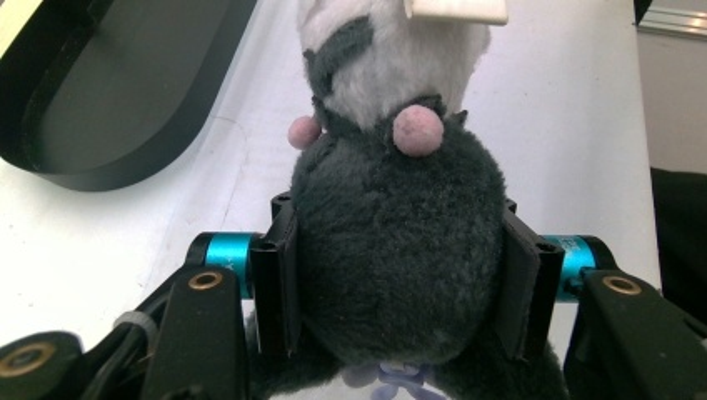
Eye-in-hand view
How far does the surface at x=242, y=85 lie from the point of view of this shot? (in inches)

10.9in.

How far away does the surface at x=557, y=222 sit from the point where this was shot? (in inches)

8.7in.

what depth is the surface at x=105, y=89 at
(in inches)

11.3in.

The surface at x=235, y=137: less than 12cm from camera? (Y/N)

N.

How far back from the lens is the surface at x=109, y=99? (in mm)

283mm.

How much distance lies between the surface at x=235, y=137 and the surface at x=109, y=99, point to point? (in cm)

11.5cm.

